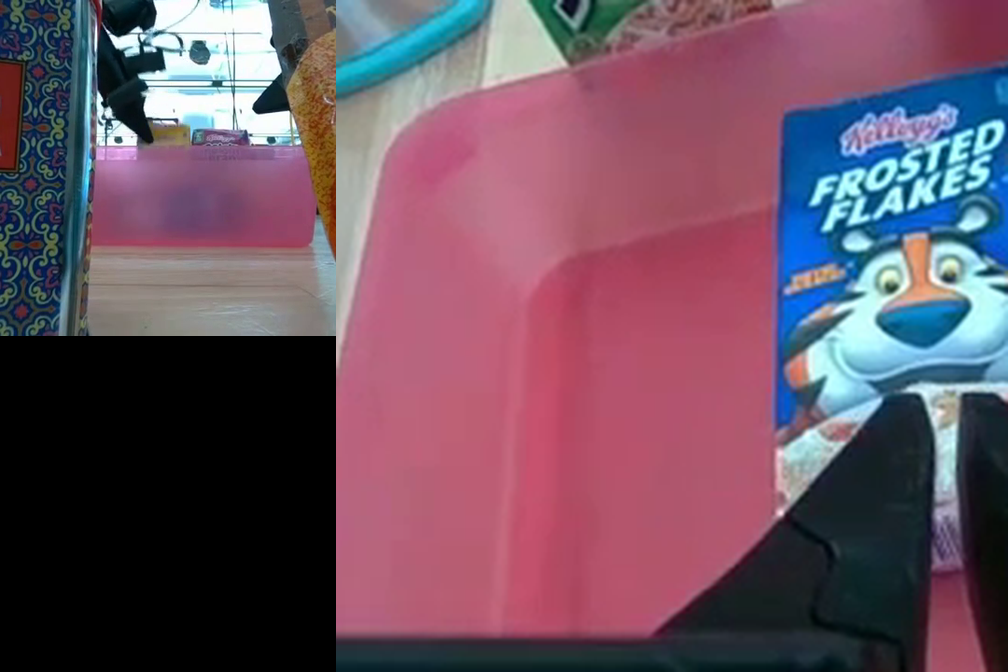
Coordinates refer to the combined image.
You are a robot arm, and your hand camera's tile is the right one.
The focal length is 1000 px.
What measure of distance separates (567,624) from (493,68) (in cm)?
23.7

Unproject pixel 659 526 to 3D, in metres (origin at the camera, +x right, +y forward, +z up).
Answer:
(-0.002, 0.270, -0.050)

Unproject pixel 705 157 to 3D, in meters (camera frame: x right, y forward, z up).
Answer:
(0.011, 0.301, 0.054)

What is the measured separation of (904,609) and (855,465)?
24 mm

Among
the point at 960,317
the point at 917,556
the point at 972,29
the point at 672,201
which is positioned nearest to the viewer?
the point at 917,556

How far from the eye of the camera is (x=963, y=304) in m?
0.22

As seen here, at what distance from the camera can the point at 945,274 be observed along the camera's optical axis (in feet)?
0.74

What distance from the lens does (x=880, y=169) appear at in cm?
25.2

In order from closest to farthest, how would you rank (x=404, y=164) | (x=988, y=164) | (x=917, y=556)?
1. (x=917, y=556)
2. (x=988, y=164)
3. (x=404, y=164)

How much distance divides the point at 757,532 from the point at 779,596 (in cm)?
19.9

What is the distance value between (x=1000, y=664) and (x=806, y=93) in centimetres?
21.8

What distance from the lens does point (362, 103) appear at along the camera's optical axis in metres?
0.43

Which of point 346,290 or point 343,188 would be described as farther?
point 343,188

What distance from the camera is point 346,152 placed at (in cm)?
41.2

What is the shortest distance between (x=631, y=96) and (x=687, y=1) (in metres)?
0.06

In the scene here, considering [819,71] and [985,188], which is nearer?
[985,188]

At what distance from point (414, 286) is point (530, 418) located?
5.3cm

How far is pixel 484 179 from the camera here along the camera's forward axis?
0.31 metres

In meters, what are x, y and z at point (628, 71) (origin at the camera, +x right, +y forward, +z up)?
(-0.011, 0.280, 0.074)

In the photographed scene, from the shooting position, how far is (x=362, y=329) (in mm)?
256

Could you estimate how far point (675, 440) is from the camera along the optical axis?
28.3cm

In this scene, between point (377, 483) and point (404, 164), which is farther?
point (404, 164)

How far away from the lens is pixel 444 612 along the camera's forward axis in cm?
26.7
